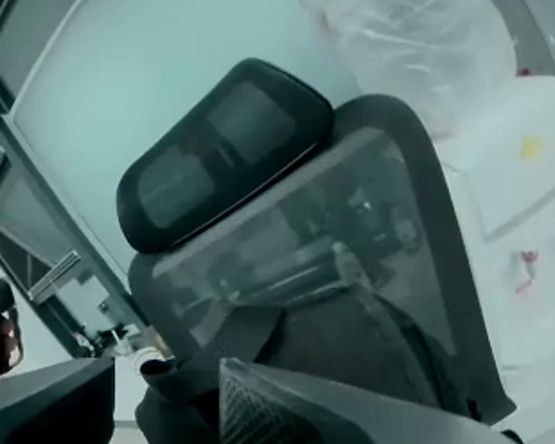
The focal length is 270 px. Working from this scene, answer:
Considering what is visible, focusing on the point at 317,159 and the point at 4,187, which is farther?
the point at 4,187

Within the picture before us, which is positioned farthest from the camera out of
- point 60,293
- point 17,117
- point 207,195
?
point 60,293

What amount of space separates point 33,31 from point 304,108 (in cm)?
162.4

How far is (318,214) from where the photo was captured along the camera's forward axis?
400mm

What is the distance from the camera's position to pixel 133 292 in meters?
0.44

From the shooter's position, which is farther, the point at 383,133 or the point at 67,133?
the point at 67,133

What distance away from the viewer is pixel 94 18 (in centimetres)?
82.7

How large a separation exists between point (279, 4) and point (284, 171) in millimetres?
827

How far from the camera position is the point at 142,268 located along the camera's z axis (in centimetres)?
44.2

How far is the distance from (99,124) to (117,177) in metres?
0.26

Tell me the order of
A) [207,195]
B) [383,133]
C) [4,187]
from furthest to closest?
[4,187]
[207,195]
[383,133]

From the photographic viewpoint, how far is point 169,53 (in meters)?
0.91

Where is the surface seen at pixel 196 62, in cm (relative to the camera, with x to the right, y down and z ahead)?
(-26.2, -61.2, 92.9)

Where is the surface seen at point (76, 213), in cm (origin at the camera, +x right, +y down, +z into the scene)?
(-102.5, -5.5, 114.9)

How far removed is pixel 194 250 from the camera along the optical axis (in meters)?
0.43

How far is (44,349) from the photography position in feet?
4.38

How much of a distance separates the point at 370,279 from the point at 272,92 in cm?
28.1

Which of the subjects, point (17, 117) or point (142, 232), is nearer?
point (142, 232)

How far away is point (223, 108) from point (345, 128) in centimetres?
16.8

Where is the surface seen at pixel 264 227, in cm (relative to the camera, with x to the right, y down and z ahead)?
(-1.8, 0.8, 41.1)

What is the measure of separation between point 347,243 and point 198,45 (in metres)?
0.93

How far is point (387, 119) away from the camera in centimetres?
36.0

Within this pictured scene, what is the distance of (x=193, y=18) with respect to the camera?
86.7 centimetres
